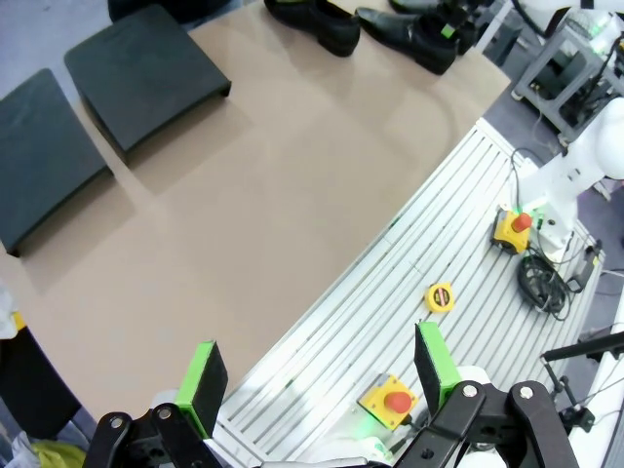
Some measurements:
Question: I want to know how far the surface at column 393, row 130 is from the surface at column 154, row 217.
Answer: About 46.4 cm apart.

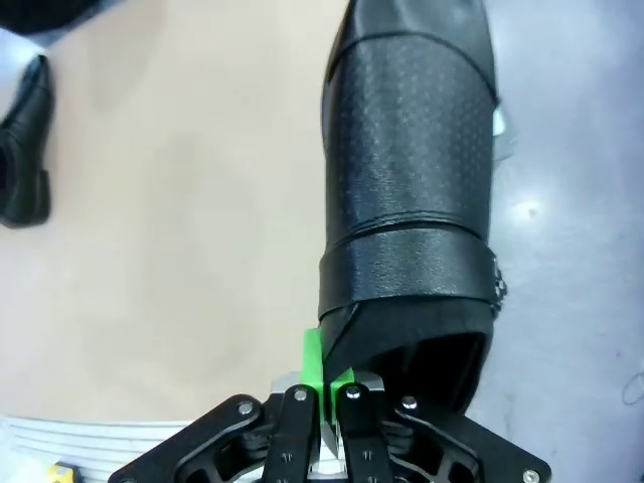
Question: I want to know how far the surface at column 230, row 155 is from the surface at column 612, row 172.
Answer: About 156.8 cm apart.

